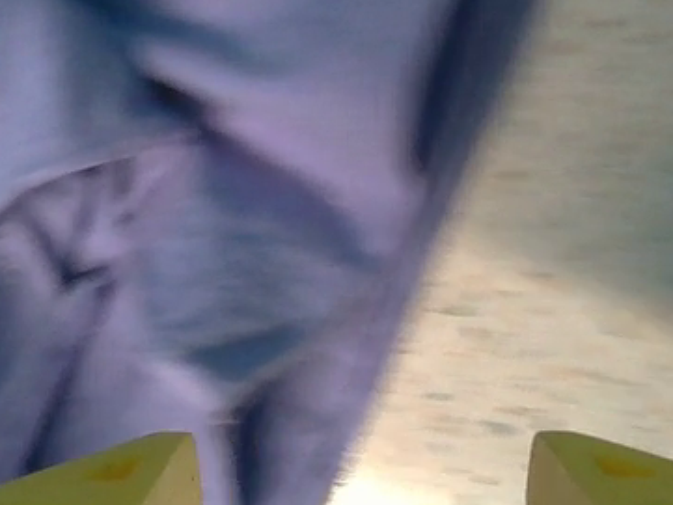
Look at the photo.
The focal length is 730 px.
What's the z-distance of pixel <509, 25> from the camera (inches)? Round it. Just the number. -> 6
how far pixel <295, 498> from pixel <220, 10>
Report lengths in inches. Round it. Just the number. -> 5
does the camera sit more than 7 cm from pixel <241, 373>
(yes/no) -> yes
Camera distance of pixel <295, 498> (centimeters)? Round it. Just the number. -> 18
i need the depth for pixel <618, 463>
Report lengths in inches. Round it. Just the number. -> 3
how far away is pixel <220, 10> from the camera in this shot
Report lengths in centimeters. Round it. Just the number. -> 18
